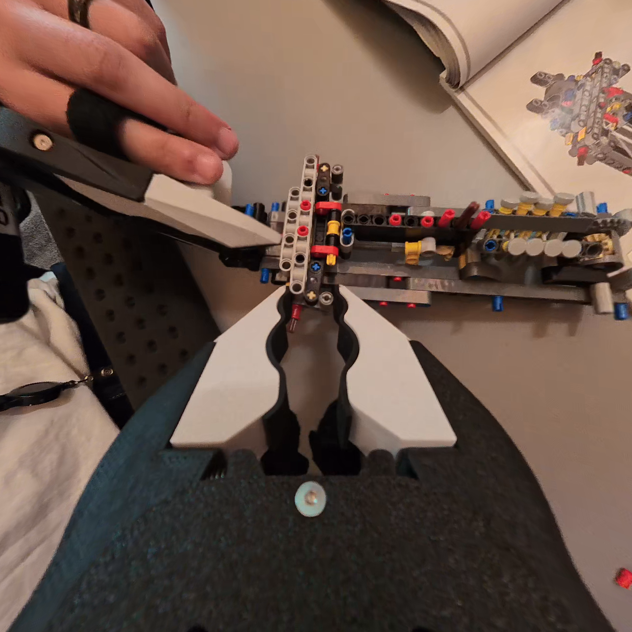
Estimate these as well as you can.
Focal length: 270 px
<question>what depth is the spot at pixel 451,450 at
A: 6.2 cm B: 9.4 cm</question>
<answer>A</answer>
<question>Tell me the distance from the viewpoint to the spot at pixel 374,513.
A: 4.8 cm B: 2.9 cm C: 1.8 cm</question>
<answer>A</answer>
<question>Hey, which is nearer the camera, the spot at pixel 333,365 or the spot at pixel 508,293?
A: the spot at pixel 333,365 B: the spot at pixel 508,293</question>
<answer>B</answer>
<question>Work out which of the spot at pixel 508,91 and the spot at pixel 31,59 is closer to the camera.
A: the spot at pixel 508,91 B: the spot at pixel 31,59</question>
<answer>B</answer>
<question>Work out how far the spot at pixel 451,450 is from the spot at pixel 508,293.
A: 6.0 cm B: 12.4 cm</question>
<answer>B</answer>
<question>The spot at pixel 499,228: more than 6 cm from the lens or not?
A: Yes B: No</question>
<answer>A</answer>
